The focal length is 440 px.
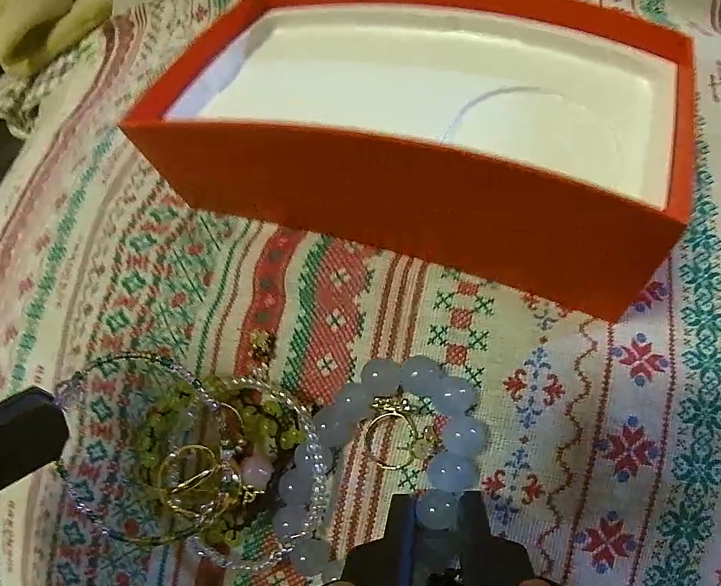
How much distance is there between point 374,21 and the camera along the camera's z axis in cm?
14.9

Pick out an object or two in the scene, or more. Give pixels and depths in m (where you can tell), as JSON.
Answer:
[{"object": "pale blue bead bracelet", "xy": [406, 455]}, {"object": "red box", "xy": [436, 174], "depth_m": 0.097}]

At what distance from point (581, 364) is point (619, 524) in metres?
0.046

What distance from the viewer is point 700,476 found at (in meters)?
0.087

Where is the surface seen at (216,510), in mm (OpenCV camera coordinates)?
(-46, 62, 117)

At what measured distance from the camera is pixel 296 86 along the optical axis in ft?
0.462

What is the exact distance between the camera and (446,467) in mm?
108

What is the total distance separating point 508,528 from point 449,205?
0.276 ft

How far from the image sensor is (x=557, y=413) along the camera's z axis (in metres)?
0.107

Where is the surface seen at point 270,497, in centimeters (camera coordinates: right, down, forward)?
(-2.7, 5.7, 11.6)

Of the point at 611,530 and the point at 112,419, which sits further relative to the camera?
the point at 112,419

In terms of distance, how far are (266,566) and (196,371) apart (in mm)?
66

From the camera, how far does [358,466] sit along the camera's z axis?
0.379 feet

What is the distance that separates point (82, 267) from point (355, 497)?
0.550 feet

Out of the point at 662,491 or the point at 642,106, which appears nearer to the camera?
the point at 662,491

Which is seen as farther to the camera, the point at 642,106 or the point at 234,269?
the point at 234,269

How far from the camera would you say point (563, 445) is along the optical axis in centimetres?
10.3

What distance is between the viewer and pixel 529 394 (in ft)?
0.363
